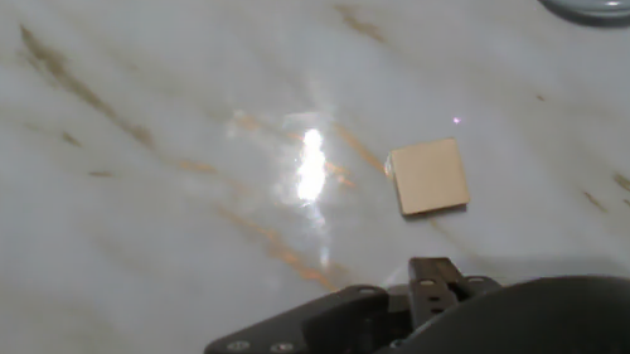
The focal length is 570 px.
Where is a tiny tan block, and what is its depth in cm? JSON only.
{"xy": [427, 163], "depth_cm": 25.1}
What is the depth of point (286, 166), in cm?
28.3
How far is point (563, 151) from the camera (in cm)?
27.7
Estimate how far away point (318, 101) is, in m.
0.287
